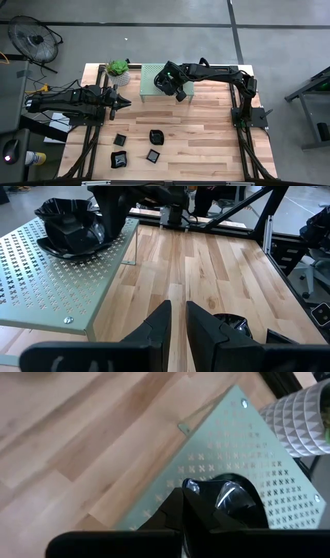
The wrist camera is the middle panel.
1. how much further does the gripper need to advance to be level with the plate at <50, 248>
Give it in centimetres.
15.1 centimetres
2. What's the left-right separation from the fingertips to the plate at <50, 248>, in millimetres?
183 millimetres left
